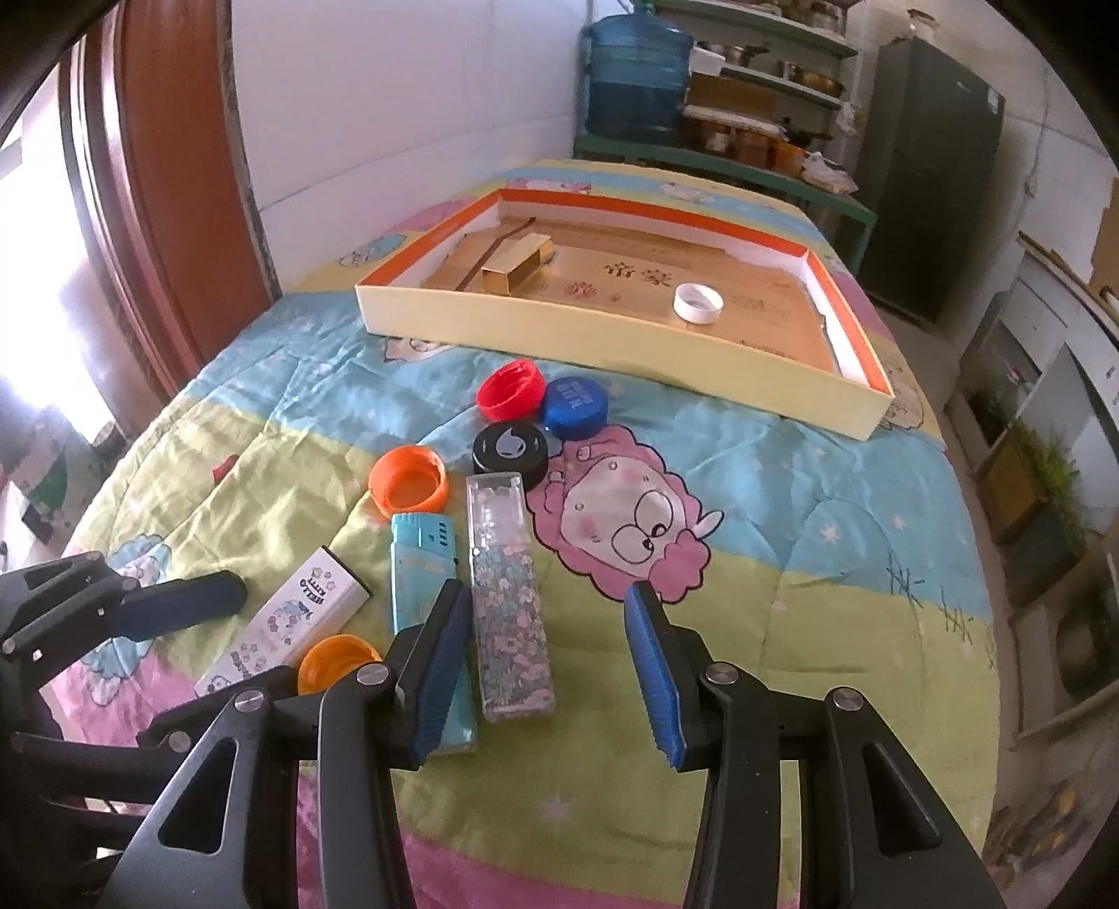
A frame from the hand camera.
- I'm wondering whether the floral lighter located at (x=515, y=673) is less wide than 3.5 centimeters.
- Yes.
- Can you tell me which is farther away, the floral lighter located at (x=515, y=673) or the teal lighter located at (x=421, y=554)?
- The teal lighter.
